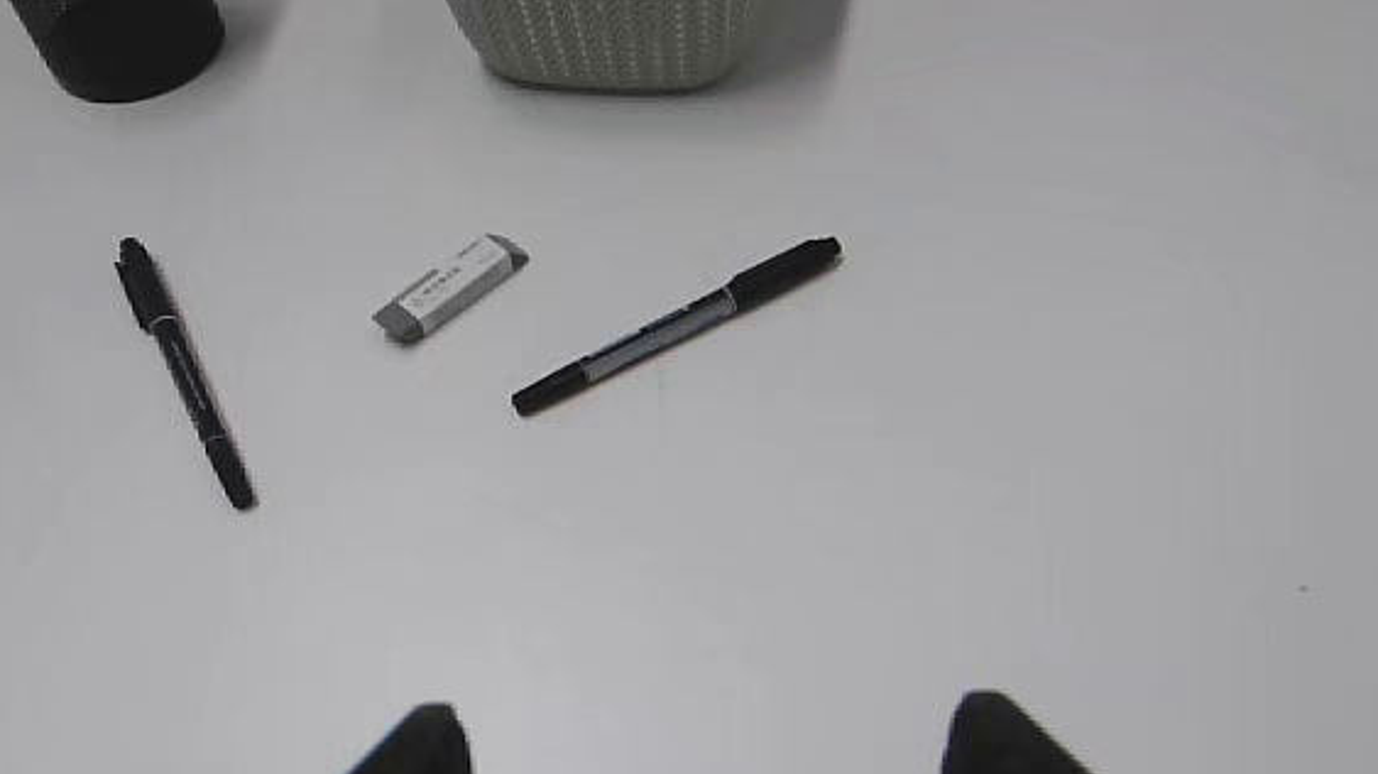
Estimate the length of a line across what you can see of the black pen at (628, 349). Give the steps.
True size ≈ 13.7 cm
Edge pixels: (514, 407), (838, 245)
Size in the image = √((838 - 514)² + (407 - 245)²) = 362 px
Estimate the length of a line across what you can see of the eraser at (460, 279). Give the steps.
True size ≈ 6.0 cm
Edge pixels: (386, 333), (512, 243)
Size in the image = √((512 - 386)² + (333 - 243)²) = 155 px
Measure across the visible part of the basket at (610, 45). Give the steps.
True size ≈ 11.6 cm
Edge pixels: (473, 44), (752, 44)
Size in the image = 752 - 473 = 279 px
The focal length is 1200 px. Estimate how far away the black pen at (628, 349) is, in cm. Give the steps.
Depth = focal length × true size / size in the image = 1200 × 13.7 / 362 = 45.4 cm
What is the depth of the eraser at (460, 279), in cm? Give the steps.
Depth = focal length × true size / size in the image = 1200 × 6.0 / 155 = 46.5 cm
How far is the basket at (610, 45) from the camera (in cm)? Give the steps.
Depth = focal length × true size / size in the image = 1200 × 11.6 / 279 = 49.9 cm
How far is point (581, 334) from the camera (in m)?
0.446
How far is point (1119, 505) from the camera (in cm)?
39.7
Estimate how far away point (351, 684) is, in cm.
37.3
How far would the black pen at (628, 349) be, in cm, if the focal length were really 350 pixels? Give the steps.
Depth = focal length × true size / size in the image = 350 × 13.7 / 362 = 13.2 cm
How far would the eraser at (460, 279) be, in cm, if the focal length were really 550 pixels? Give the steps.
Depth = focal length × true size / size in the image = 550 × 6.0 / 155 = 21.3 cm
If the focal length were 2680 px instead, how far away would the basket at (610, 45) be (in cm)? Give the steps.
Depth = focal length × true size / size in the image = 2680 × 11.6 / 279 = 111.4 cm
